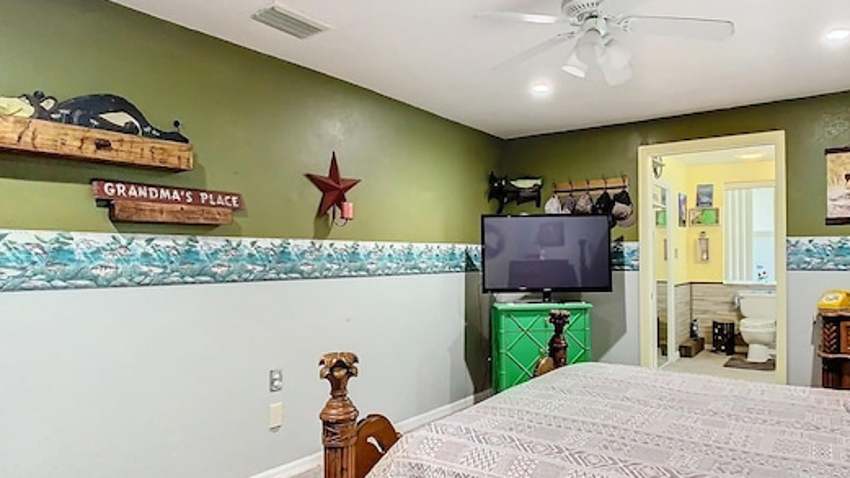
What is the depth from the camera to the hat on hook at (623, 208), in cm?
484.4
